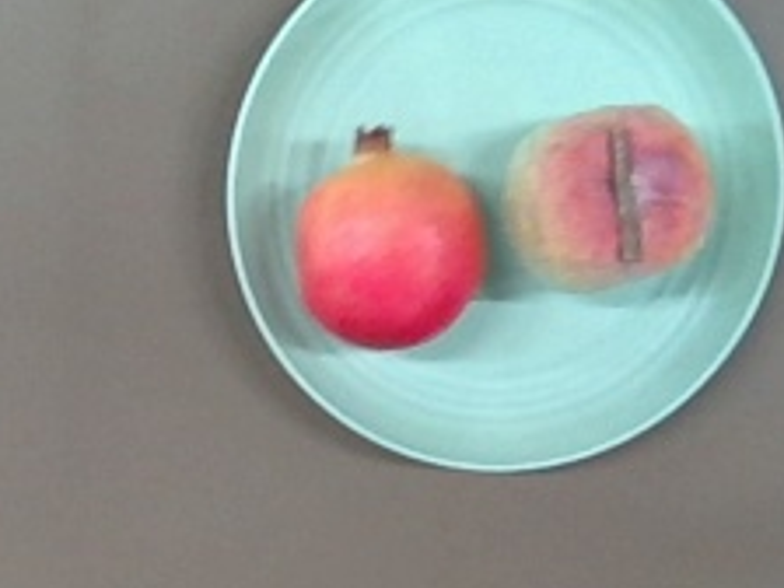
Prompt: If only a small patch of counter is free, is the red apple-like fruit located at x=390, y=243 the better one to put there rather than the round pale green plastic plate located at x=498, y=22?
Response: yes

Prompt: Which of the round pale green plastic plate located at x=498, y=22 or the red apple-like fruit located at x=390, y=243 would a compact lightbox more easily hold for photographing?
Response: the red apple-like fruit

